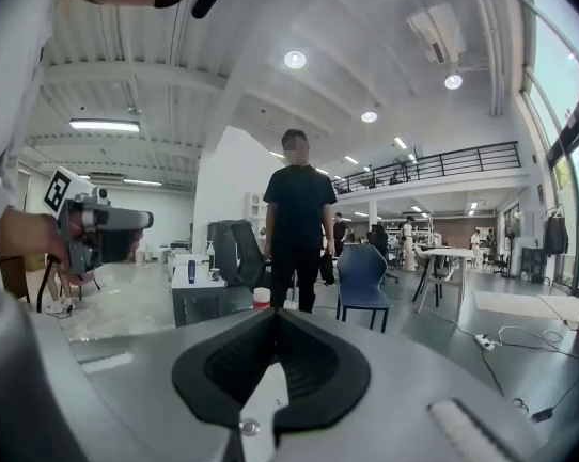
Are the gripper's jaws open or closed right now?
The two black fingers look spread apart at the sides, with their tips coming close together at the far end.
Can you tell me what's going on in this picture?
A person in a black T-shirt and dark trousers stands in a bright, high-ceilinged workspace with chairs and tables, seen from behind a black gripper, while a hand at the left holds another device.
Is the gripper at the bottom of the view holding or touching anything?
Nothing that I can clearly see.
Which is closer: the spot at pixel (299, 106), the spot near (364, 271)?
Closer: the spot near (364, 271)
